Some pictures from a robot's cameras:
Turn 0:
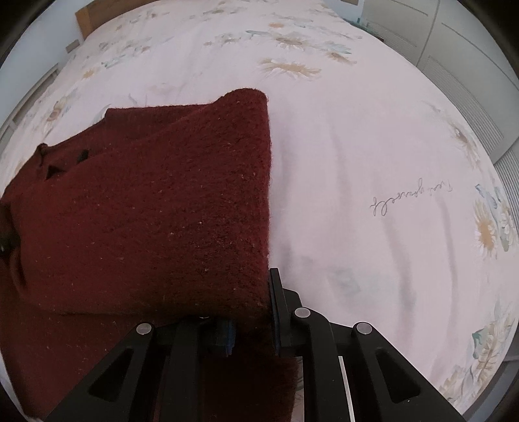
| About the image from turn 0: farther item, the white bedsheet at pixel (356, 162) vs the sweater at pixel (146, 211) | white bedsheet |
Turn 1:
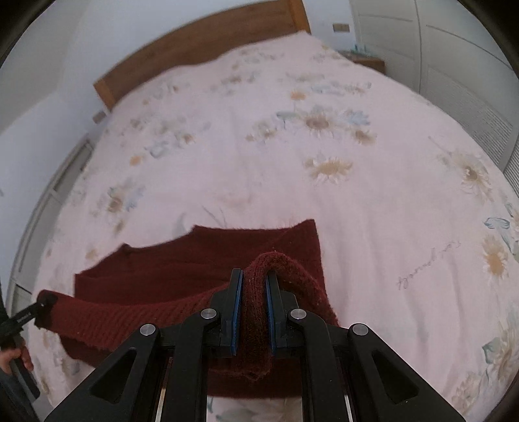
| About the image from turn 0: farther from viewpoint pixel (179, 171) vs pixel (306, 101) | pixel (306, 101) |
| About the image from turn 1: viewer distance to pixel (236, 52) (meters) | 0.942 |
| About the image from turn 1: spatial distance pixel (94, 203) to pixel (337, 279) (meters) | 0.739 |
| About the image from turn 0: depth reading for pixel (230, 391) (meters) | 0.084 |
